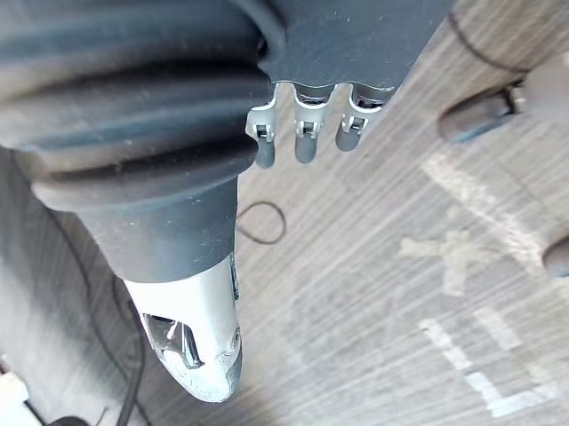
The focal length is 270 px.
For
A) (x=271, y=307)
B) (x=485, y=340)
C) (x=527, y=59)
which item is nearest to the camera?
(x=527, y=59)

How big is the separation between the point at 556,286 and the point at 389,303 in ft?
1.134

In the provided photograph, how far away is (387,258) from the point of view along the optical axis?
2.308 feet

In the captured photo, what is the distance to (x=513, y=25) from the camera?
1.536 feet

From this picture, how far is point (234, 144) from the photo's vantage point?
0.064m

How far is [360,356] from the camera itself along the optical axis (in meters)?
0.829

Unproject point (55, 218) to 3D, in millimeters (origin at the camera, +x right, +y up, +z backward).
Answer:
(-1141, 27, -1392)

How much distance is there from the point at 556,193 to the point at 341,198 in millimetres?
419

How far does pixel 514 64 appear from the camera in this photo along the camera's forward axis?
486 mm

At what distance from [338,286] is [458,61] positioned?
593 millimetres

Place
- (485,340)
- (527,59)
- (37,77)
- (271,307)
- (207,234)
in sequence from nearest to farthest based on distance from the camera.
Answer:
(37,77) → (207,234) → (527,59) → (485,340) → (271,307)

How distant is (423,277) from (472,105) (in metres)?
0.397

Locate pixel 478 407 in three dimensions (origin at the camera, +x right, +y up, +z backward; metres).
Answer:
(0.542, -0.495, -0.718)

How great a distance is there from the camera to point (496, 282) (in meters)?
0.611

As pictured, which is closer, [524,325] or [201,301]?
[201,301]

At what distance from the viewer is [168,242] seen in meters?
0.069

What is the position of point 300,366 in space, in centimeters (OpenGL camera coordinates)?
(8.4, -50.2, -94.8)

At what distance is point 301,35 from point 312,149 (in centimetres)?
13.3

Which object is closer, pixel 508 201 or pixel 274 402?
pixel 508 201

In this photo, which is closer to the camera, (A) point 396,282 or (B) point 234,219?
(B) point 234,219

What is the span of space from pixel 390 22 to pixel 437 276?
28.20 inches

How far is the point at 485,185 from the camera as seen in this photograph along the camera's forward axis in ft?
1.857

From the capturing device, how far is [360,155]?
65.6 cm
